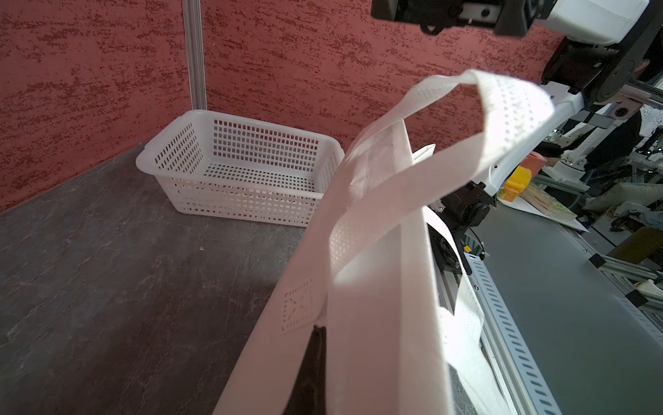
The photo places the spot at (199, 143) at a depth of 21.0 inches.
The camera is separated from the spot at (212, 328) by 11.7 inches.
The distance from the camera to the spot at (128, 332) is 10.6 inches.
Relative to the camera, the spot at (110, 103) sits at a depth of 19.5 inches.
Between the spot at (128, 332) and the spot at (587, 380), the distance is 26.2 inches.
